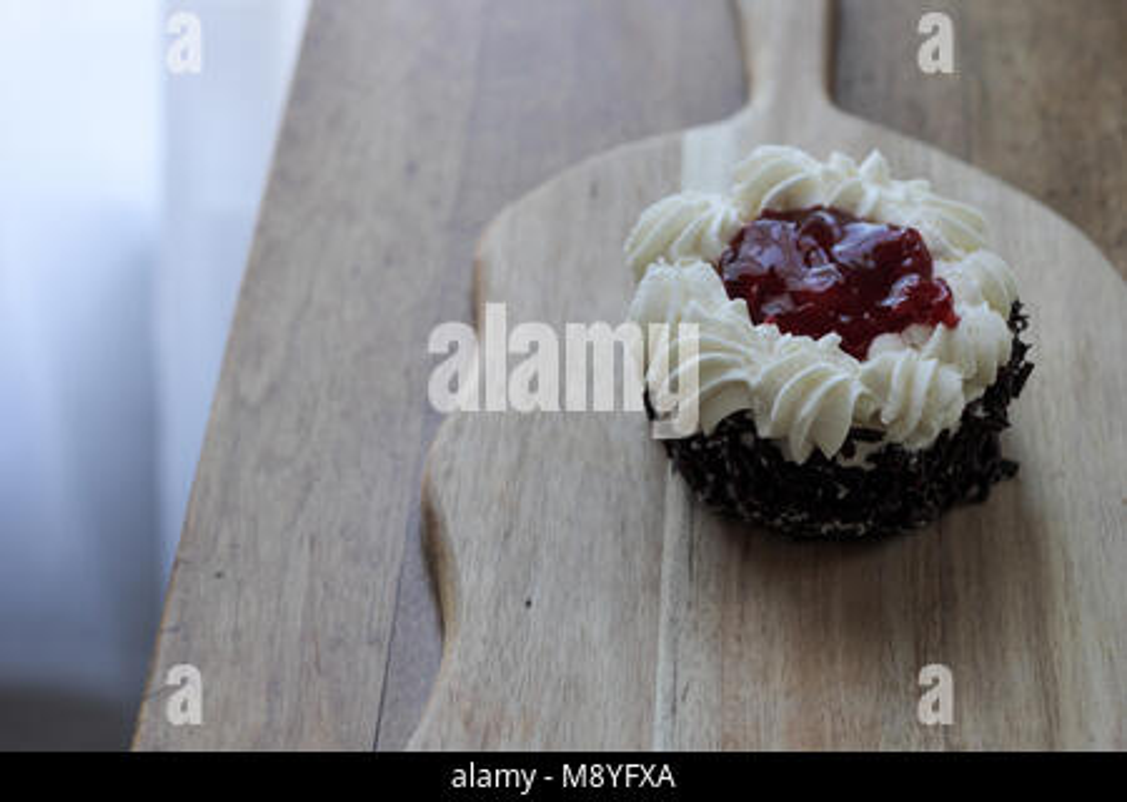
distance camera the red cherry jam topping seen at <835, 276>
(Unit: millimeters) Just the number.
495

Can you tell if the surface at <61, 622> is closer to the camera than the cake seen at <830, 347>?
No.

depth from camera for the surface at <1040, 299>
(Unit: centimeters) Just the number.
54.9

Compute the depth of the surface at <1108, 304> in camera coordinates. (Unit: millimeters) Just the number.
548

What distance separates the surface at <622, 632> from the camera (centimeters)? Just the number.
49.4

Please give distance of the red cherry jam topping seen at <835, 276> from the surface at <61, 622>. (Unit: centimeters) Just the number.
29.1

